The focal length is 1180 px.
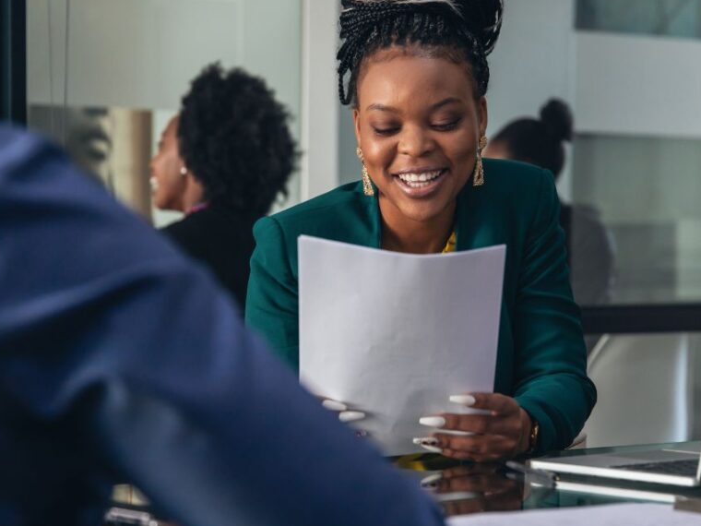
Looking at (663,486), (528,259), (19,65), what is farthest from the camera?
(19,65)

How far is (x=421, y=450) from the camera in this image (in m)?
1.76

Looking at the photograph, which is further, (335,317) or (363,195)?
(363,195)

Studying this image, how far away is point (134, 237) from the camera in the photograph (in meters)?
0.54

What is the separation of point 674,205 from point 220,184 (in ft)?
6.14

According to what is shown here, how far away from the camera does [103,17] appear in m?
3.50

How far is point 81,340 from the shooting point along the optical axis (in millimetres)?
521

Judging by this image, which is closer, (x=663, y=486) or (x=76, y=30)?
(x=663, y=486)

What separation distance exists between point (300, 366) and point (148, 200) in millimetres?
2019

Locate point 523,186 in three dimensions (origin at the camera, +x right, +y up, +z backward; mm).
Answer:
(322, 142, -2193)

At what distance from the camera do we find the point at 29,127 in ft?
11.0

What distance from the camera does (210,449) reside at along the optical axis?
1.76 ft

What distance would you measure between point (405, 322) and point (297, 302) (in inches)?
13.8

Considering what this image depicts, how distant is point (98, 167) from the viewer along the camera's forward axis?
11.6ft

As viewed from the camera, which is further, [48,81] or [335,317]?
[48,81]

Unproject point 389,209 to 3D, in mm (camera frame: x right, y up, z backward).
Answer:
(71, 98, -2137)

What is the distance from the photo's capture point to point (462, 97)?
2.09 metres

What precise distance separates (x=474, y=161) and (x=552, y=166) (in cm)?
209

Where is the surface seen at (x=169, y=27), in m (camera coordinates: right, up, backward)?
(-0.55, 0.72, -3.61)

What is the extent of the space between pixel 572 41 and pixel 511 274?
2.31m

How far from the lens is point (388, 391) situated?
1687 millimetres

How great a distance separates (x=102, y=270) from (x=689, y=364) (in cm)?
409

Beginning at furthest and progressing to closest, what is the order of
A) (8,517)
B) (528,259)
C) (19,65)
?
(19,65), (528,259), (8,517)
